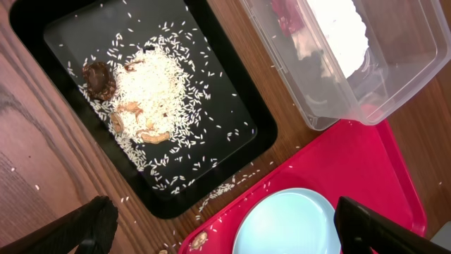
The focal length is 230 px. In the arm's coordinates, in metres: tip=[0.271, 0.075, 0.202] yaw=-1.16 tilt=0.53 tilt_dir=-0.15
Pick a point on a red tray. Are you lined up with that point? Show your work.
Red tray: at (349, 165)
Where the gripper would land: (175, 150)
Gap right in the picture ≈ 0.291 m
Gap up in the picture ≈ -0.032 m
Picture right, in the arm's axes = (cos(yaw), sin(yaw)) = (cos(-1.16), sin(-1.16)) = (0.399, -0.917)
Picture up, in the arm's axes = (-sin(yaw), cos(yaw)) = (0.917, 0.399)
Move = gap right × picture right + gap up × picture up = 0.291 × (0.399, -0.917) + (-0.032) × (0.917, 0.399) = (0.087, -0.280) m
Goal = tip + move = (0.271, 0.075) + (0.087, -0.280) = (0.358, -0.205) m
Length of the move = √(0.087² + (-0.280)²) = 0.293 m
Lined up (within 0.02 m)? 0.293 ≥ 0.02, so no
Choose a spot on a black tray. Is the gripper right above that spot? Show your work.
Black tray: at (41, 20)
Where the gripper would land: (175, 150)
Gap right in the picture ≈ -0.146 m
Gap up in the picture ≈ 0.144 m
Picture right, in the arm's axes = (cos(yaw), sin(yaw)) = (cos(-1.16), sin(-1.16)) = (0.399, -0.917)
Picture up, in the arm's axes = (-sin(yaw), cos(yaw)) = (0.917, 0.399)
Move = gap right × picture right + gap up × picture up = -0.146 × (0.399, -0.917) + 0.144 × (0.917, 0.399) = (0.074, 0.191) m
Goal = tip + move = (0.271, 0.075) + (0.074, 0.191) = (0.345, 0.266) m
Length of the move = √(0.074² + 0.191²) = 0.205 m
Lined up (within 0.02 m)? 0.205 ≥ 0.02, so no
